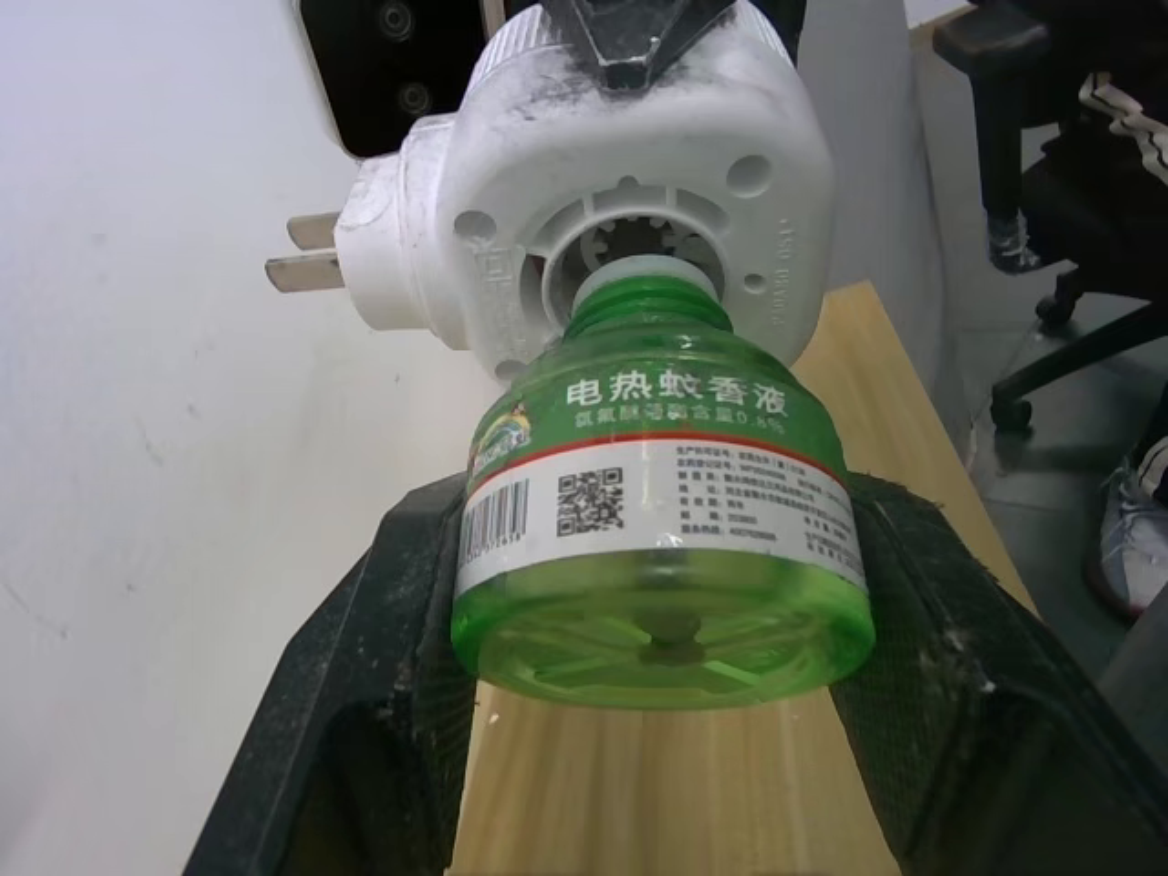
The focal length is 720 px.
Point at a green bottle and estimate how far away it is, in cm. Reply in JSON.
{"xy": [659, 555], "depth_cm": 5.8}
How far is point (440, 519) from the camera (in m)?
0.075
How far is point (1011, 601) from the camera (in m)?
0.063
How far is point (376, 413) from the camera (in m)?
0.425
